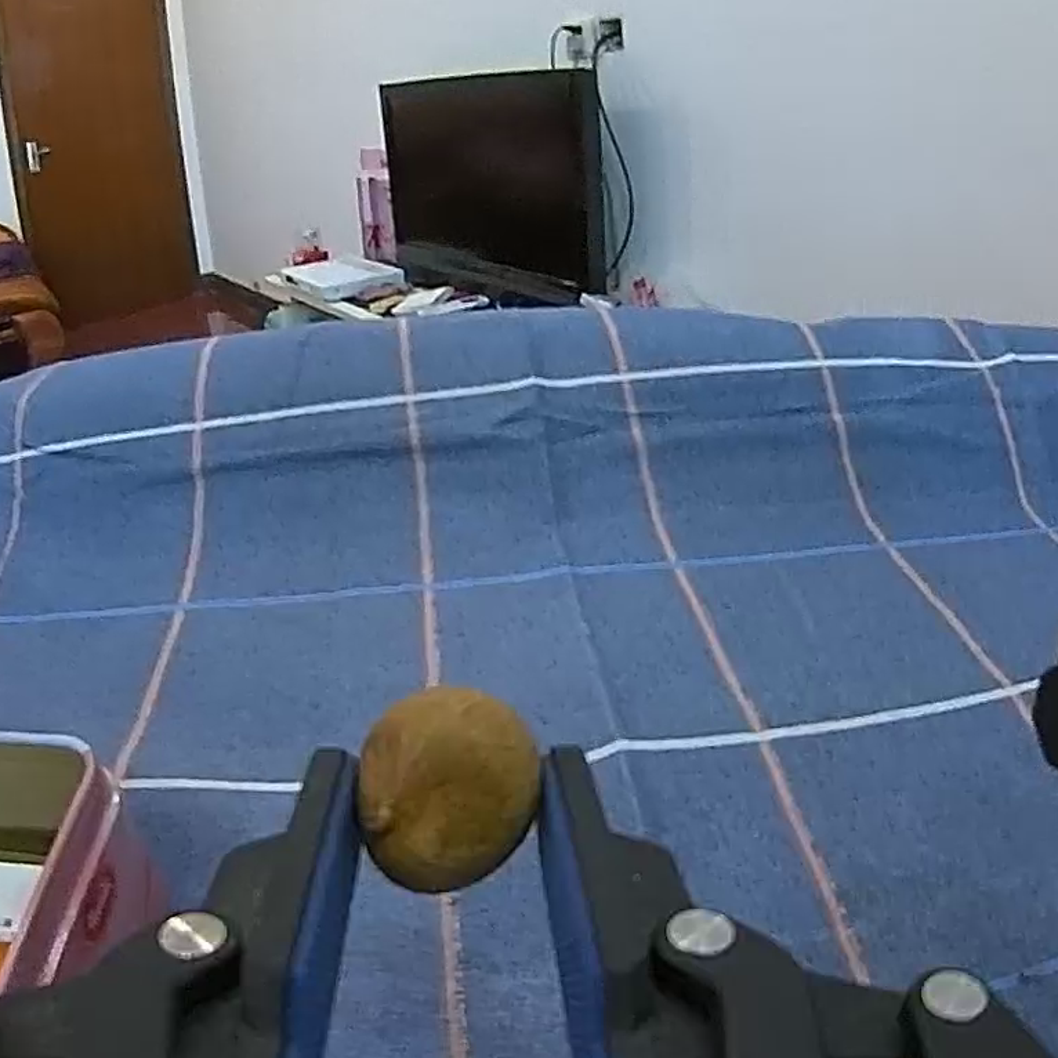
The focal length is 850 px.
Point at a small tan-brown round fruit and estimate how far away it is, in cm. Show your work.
Position in the image: (452, 765)
Edges: (448, 687), (448, 891)
Apparent size = 891 − 687 = 204 px
Physical size ≈ 2.8 cm
Distance from the camera = focal length × physical size / apparent size = 850 × 2.8 / 204 = 11.7 cm
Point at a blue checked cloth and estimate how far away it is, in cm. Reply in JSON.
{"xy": [774, 566], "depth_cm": 29.0}
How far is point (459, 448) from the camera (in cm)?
32.9
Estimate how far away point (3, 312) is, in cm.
275.5
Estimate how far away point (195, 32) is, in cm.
334.3
